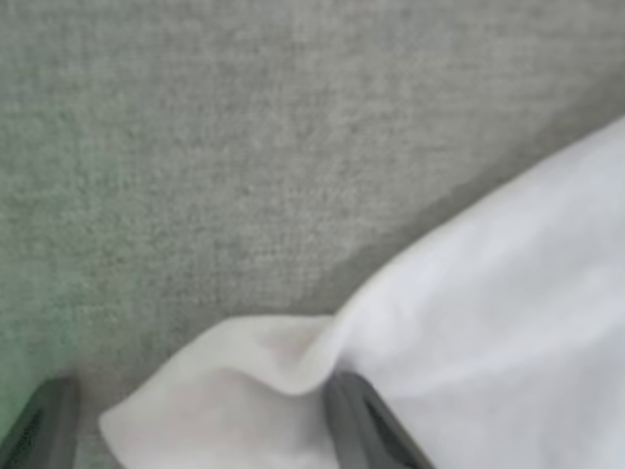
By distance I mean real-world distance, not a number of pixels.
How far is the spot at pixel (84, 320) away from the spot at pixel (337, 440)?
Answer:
4.6 centimetres
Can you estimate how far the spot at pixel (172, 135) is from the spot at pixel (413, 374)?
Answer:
6.0 centimetres
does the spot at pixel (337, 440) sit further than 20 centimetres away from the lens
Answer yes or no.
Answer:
no
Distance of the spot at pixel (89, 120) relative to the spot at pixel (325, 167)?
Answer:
3.9 centimetres
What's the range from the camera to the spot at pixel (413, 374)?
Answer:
11.5 centimetres
